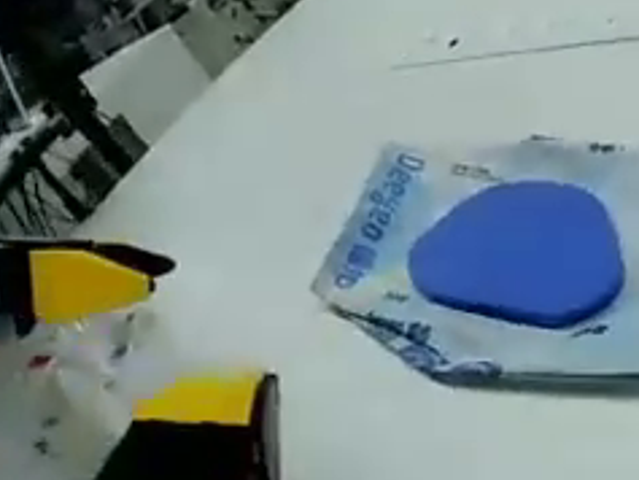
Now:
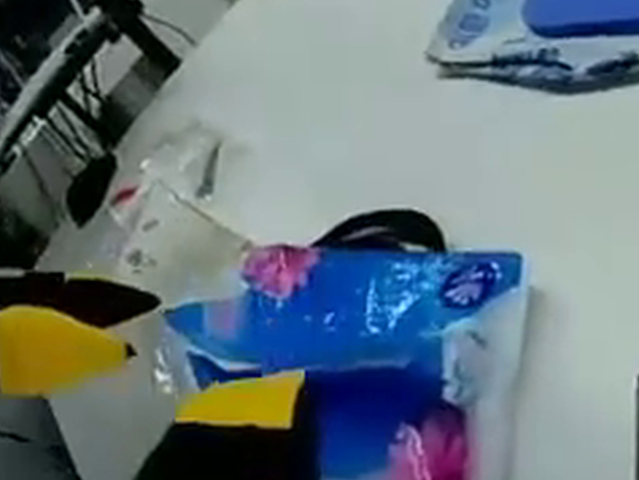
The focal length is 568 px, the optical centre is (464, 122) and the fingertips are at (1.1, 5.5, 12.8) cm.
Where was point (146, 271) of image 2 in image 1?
[53, 460]
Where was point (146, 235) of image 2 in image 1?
[49, 431]
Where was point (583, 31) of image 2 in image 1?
[465, 306]
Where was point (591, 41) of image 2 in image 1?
[470, 324]
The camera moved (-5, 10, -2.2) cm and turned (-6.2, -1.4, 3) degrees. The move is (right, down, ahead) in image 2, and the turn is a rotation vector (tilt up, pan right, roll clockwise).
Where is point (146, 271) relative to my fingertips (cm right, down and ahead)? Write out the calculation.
In image 1: (53, 460)
Lens distortion: too large to triangulate
Estimated depth ≈ 26.3 cm
Right of the camera ≈ -17.1 cm
Down from the camera ≈ 8.0 cm
Offset = (right, down, depth) - fingertips = (-17.1, 8.0, 26.3) - (1.1, 5.5, 12.8) = (-18.2, 2.5, 13.5) cm
Between the fingers? no
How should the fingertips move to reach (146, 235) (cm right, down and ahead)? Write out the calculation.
In image 1: (49, 431)
Lens distortion: too large to triangulate
Estimated depth ≈ 26.8 cm
Right of the camera ≈ -17.2 cm
Down from the camera ≈ 6.2 cm
Offset = (right, down, depth) - fingertips = (-17.2, 6.2, 26.8) - (1.1, 5.5, 12.8) = (-18.3, 0.7, 14.0) cm
Between the fingers? no
